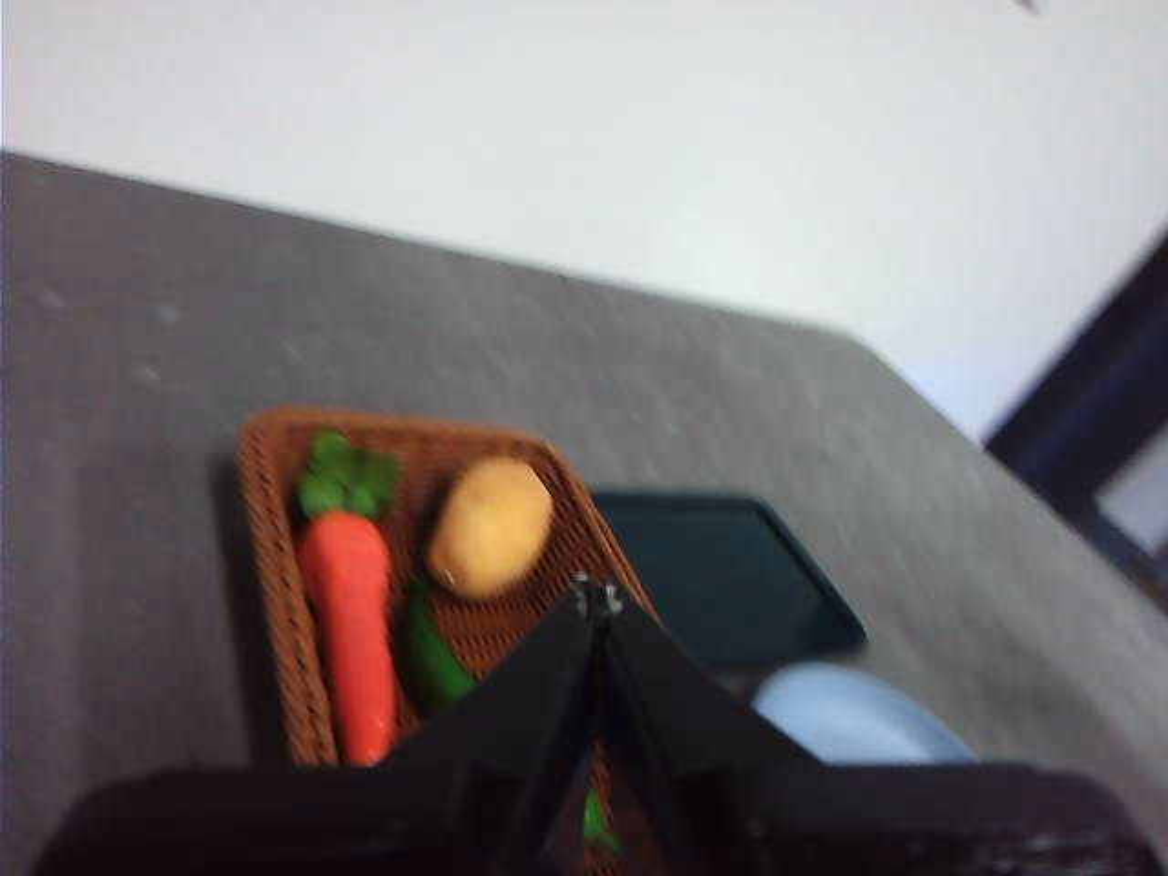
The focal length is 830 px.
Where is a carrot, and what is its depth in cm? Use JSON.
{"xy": [349, 619], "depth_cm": 37.8}
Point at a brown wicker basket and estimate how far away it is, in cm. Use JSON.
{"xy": [267, 550], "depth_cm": 36.3}
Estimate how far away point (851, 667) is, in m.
0.592
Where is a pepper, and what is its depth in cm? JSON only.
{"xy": [431, 650], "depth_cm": 39.1}
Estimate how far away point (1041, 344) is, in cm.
151.6
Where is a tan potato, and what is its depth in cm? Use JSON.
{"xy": [490, 526], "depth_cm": 43.1}
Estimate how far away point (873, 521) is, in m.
0.793
